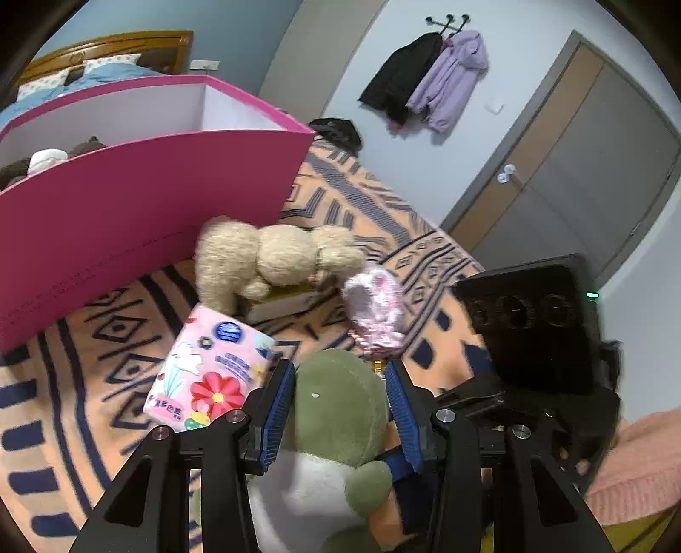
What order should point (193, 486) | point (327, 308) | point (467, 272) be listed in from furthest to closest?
point (467, 272) > point (327, 308) > point (193, 486)

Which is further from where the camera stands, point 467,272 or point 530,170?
point 530,170

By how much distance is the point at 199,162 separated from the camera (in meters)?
0.125

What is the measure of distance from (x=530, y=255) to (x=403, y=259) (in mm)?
1243

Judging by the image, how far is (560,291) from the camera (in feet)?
0.289

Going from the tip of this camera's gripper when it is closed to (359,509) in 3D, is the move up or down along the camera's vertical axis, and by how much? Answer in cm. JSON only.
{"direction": "down", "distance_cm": 5.7}

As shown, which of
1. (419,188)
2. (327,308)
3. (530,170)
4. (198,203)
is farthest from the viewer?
(419,188)

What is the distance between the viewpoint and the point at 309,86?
4.845 feet

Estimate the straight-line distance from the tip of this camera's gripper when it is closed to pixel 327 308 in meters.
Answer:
0.095

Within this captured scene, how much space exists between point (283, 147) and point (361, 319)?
146 millimetres

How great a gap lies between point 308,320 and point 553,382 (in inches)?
7.00

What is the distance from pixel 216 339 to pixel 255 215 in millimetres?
126

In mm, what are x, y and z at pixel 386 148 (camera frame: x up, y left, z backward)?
(927, -270, -1400)

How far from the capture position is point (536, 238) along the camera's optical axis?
3.527 feet

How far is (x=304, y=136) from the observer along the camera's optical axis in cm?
17.4

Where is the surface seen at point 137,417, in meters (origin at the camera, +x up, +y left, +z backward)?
(-0.066, 0.115, -0.103)

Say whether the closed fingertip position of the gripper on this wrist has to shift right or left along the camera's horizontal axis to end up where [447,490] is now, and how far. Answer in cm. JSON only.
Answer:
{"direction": "right", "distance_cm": 2.7}

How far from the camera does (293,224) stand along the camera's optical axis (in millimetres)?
270

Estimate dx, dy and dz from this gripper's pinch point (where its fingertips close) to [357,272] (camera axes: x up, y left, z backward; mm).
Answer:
(54, -10, -48)

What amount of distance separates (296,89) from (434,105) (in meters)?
1.185

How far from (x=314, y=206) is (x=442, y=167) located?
1.274 meters

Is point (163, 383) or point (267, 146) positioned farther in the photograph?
point (267, 146)

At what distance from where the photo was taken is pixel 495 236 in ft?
4.026

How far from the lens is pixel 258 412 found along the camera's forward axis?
80mm

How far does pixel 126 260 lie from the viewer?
0.427 feet

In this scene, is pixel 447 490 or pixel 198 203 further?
pixel 198 203

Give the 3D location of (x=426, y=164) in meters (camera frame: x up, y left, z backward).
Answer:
(0.772, -0.477, -1.302)
